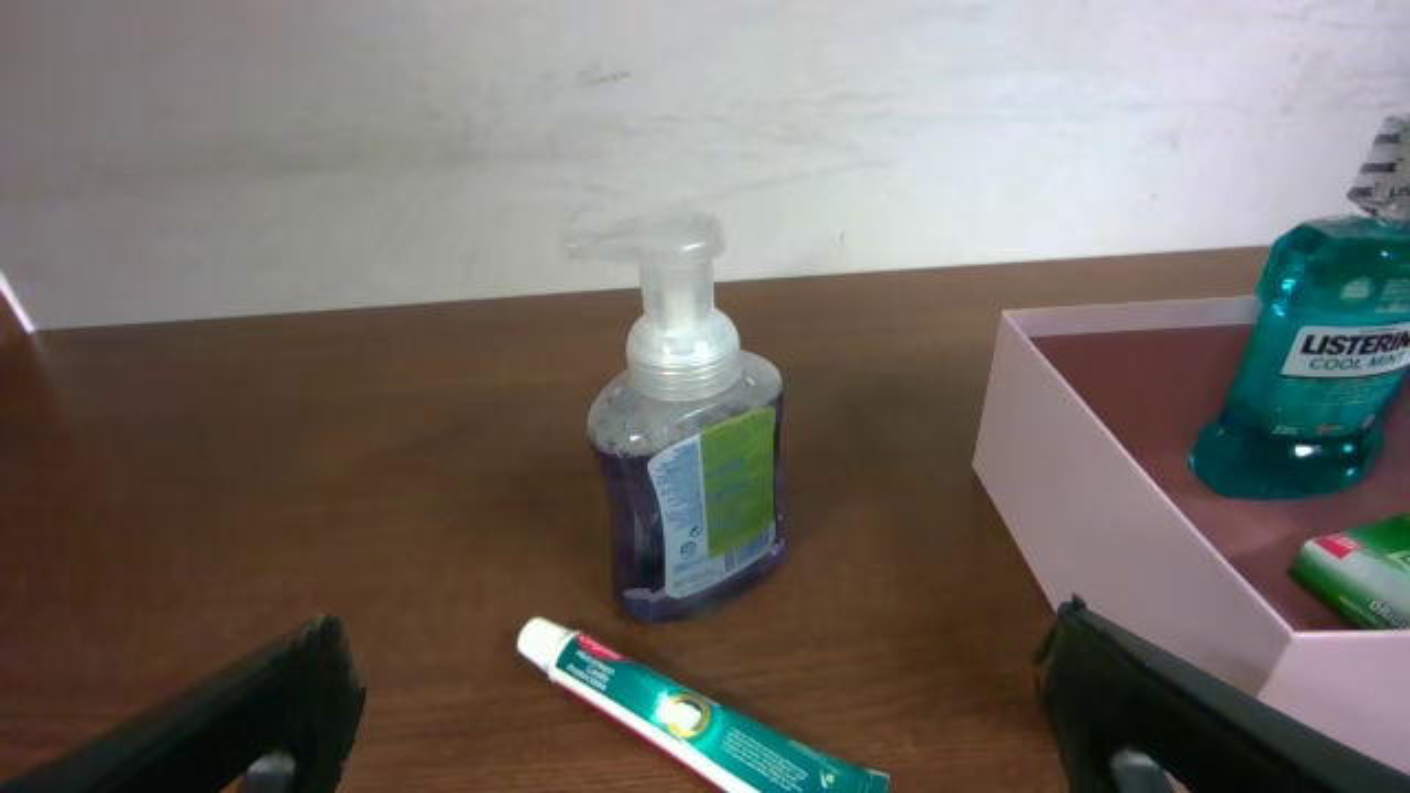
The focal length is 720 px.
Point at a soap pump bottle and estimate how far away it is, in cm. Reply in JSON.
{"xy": [688, 410], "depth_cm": 25.5}
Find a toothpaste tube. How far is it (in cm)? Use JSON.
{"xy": [728, 747], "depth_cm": 24.1}
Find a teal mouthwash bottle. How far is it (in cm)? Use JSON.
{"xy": [1289, 443], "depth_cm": 32.8}
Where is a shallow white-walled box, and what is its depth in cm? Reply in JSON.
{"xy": [1113, 373], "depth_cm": 34.8}
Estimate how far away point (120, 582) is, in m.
0.343
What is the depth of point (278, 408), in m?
0.474
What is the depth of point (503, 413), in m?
0.455
